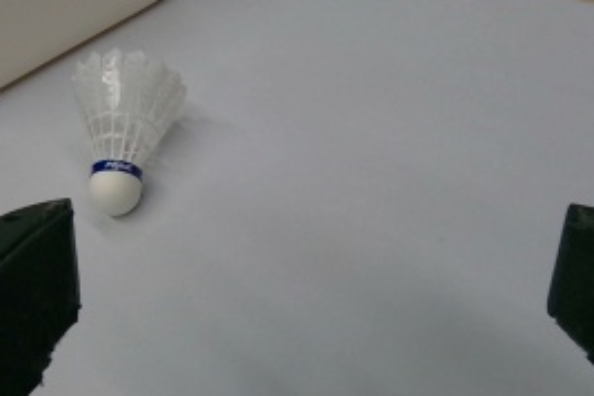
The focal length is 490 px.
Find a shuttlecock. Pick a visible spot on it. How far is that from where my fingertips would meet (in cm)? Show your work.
Where the fingertips would meet: pixel (302, 206), depth ~ 11.2 cm
Shuttlecock: pixel (127, 90), depth ~ 24.7 cm
Forward = object depth - fingertip depth = 24.7 - 11.2 = 13.5 cm
Right of the fingertips ~ -7.8 cm
Down from the fingertips ~ -5.1 cm
Total distance = sqrt(forward**2 + right**2 + down**2) = sqrt(13.5**2 + (-7.8)**2 + (-5.1)**2) = 16.4 cm
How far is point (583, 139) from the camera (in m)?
0.238
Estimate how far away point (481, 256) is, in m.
0.201
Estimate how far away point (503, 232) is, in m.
0.207
